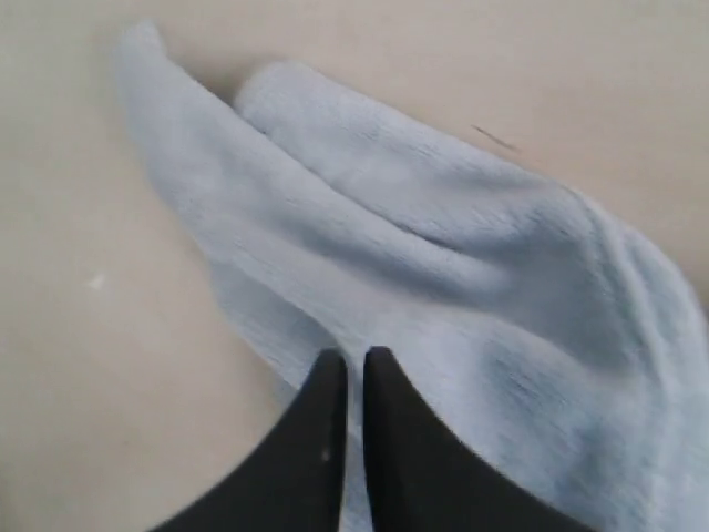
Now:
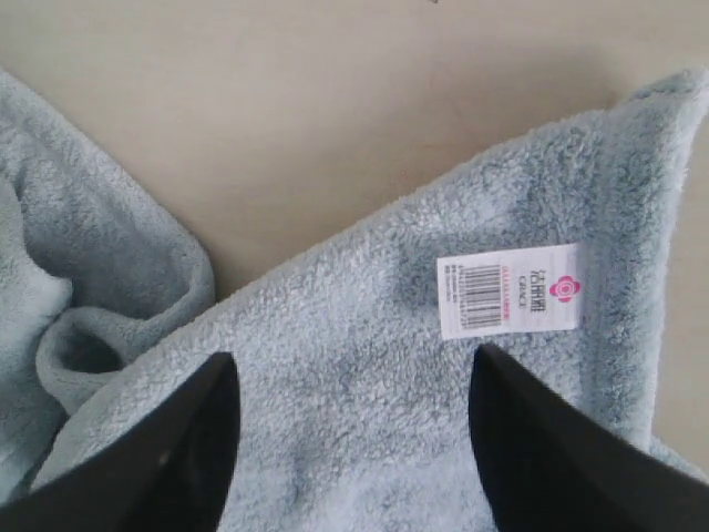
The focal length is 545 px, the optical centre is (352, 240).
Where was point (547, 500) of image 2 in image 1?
on the gripper
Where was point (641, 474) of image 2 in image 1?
on the gripper
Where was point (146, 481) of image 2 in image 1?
on the gripper
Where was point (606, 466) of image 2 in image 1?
on the gripper
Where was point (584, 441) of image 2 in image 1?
on the gripper
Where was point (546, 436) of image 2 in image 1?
on the gripper
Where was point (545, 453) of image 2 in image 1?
on the gripper
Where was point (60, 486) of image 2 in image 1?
on the gripper
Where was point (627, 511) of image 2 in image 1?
on the gripper
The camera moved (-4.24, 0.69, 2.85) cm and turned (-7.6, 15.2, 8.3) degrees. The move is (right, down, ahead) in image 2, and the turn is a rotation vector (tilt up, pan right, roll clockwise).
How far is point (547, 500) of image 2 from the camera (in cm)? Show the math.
In image 1: it moves with the camera, so can't triangulate
Estimated depth ≈ 7.9 cm
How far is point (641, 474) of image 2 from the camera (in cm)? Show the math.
In image 1: it moves with the camera, so can't triangulate
Estimated depth ≈ 7.1 cm
